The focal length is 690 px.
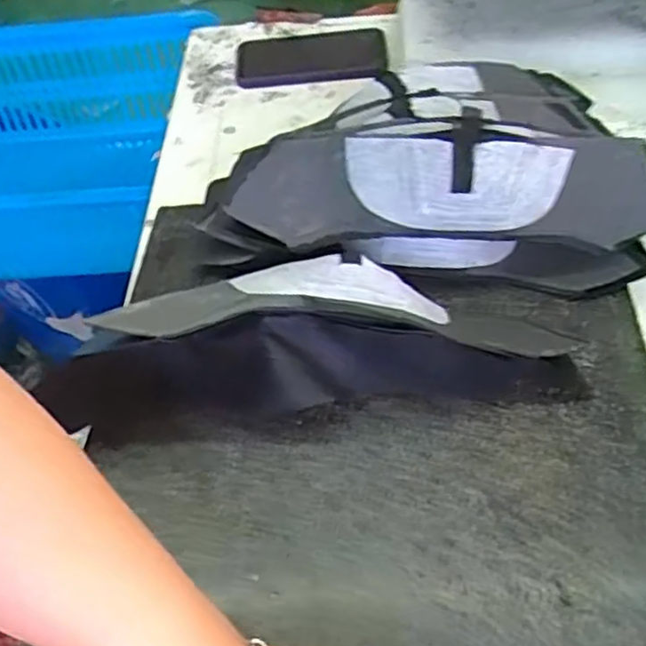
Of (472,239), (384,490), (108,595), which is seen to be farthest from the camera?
(472,239)

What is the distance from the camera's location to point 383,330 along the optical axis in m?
0.418

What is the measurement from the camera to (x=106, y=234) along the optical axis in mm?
858

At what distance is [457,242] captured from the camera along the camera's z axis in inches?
19.10

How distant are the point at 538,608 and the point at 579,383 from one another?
0.496ft

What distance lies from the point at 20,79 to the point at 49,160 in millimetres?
124

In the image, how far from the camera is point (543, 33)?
662mm

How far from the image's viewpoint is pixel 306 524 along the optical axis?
0.420m

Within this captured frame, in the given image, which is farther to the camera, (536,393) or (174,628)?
(536,393)

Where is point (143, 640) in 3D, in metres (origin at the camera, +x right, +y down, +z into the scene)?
(-0.074, 0.130, 0.275)

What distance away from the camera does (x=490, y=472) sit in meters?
0.429

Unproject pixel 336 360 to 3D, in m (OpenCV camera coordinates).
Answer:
(0.009, 0.025, 0.449)

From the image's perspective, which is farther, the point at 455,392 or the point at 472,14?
the point at 472,14

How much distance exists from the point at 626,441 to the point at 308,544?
209mm

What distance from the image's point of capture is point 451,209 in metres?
0.450

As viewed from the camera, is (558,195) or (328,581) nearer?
(328,581)

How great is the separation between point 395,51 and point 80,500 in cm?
61.3

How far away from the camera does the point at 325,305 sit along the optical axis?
0.416 m

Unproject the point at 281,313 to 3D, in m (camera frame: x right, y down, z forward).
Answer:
(-0.026, -0.006, 0.424)

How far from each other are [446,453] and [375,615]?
0.365 feet

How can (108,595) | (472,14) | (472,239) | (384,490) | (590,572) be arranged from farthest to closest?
(472,14) → (472,239) → (384,490) → (590,572) → (108,595)

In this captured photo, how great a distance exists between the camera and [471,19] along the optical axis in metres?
0.683

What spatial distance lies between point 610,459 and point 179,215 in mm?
392
